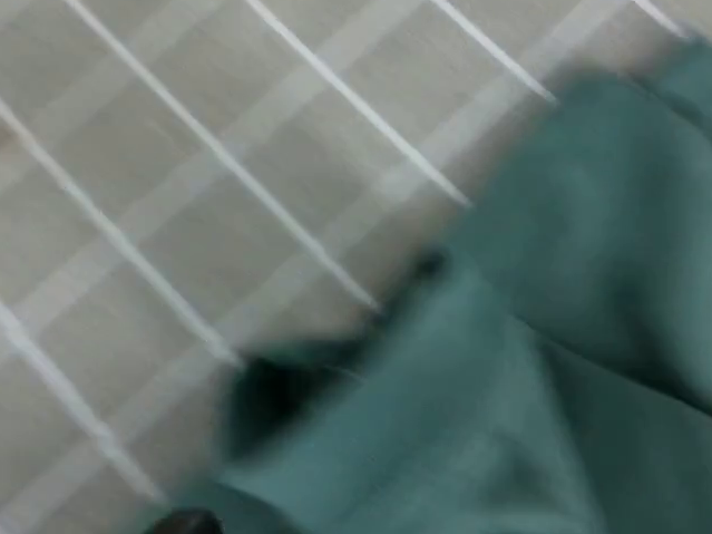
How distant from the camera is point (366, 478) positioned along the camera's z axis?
0.242 m

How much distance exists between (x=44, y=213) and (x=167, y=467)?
8.6cm

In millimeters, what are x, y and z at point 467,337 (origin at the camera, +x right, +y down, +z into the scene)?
(28, 18, 256)

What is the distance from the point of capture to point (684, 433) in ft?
0.773

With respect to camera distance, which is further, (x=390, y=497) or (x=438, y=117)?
(x=438, y=117)

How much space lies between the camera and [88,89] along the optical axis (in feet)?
1.047

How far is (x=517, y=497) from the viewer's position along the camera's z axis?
0.239 metres

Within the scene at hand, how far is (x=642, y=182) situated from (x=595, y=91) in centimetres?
2.9

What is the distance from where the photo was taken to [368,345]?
27.1cm

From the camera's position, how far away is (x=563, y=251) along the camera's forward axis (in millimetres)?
266

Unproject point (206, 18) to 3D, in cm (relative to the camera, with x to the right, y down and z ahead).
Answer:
(-4.4, -7.5, 31.7)

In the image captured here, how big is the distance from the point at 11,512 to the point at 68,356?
0.044 metres

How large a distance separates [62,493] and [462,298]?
121mm

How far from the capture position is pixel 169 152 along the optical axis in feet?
1.006

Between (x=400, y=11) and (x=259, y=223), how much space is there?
0.076 m

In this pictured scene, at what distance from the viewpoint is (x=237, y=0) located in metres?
0.317

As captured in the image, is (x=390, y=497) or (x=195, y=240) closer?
(x=390, y=497)

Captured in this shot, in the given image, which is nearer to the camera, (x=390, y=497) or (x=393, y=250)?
(x=390, y=497)

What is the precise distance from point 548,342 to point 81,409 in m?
0.130

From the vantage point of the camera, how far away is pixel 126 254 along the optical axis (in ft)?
0.984

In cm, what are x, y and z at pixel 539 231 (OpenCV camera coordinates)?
(4.9, -1.0, 26.9)
